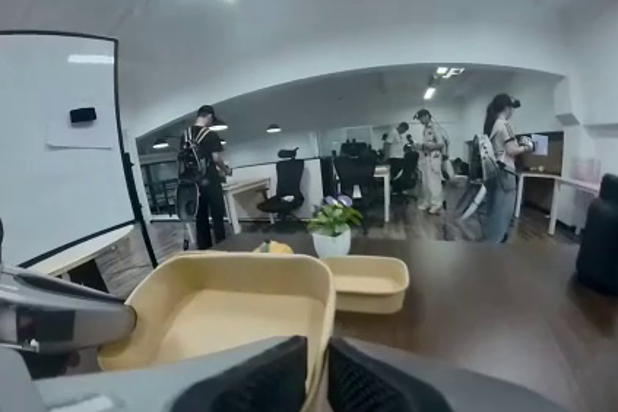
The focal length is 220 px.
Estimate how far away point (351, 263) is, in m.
0.423
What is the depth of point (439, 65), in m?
2.176
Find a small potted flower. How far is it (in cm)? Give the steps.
Pixel: (332, 219)
Endpoints: (312, 217), (350, 233)
Span in pixels = sqrt((350 - 312)^2 + (233 - 217)^2) = 41 px
Physical span: about 9.2 cm
Depth = focal length * physical span / span in pixels = 220 * 9.2 / 41 = 49.4 cm
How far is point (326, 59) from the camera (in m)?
2.508
